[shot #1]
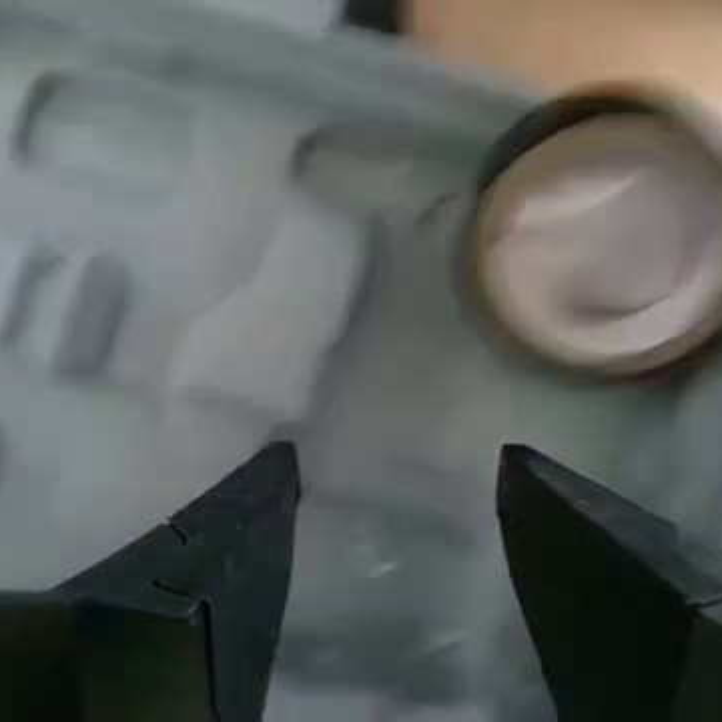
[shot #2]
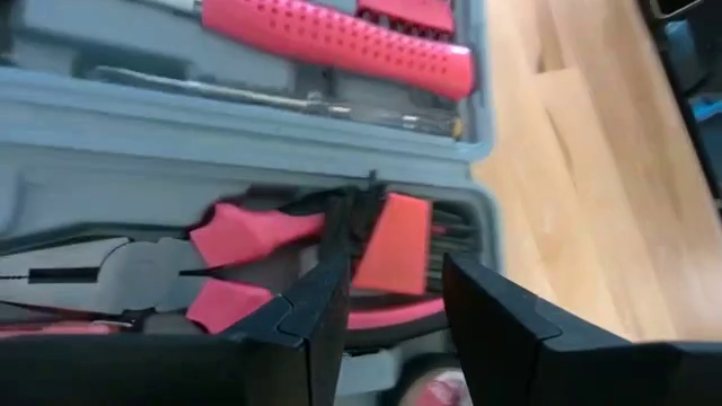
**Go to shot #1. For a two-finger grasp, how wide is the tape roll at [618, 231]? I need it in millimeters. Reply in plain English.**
roughly 42 mm

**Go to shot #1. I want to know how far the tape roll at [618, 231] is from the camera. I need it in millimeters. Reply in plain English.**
That's 107 mm.

